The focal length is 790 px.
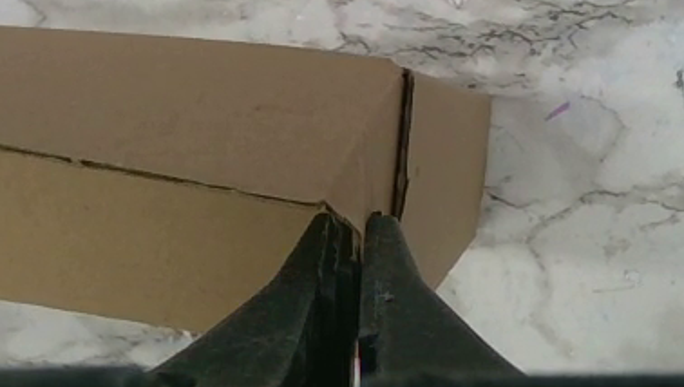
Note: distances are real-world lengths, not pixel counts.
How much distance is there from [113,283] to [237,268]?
33 millimetres

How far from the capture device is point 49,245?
0.185 m

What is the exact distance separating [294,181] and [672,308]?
0.226 m

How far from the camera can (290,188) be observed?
16.1cm

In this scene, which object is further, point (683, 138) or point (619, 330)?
point (619, 330)

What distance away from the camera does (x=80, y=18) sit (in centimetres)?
38.8

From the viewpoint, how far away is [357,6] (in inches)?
13.50

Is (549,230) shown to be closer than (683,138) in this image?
No

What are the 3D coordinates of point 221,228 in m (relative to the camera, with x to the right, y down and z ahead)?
(-0.025, 0.007, 0.167)

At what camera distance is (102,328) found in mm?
418

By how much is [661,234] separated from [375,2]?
0.156m

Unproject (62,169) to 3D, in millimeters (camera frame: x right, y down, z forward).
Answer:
(-61, -6, 175)

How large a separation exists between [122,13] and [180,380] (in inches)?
13.14

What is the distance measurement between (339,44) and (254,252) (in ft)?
0.658

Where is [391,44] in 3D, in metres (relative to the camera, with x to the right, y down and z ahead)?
(0.022, -0.066, 0.342)

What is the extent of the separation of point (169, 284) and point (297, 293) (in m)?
0.080

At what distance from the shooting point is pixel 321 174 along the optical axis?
16.2cm

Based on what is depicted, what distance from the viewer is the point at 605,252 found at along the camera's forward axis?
32.9 cm

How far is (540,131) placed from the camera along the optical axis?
328 millimetres

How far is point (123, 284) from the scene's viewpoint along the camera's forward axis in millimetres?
182
